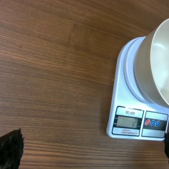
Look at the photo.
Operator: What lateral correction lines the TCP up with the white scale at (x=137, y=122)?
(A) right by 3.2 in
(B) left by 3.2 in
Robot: (A) right by 3.2 in
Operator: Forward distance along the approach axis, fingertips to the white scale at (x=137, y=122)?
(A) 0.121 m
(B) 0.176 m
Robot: (B) 0.176 m
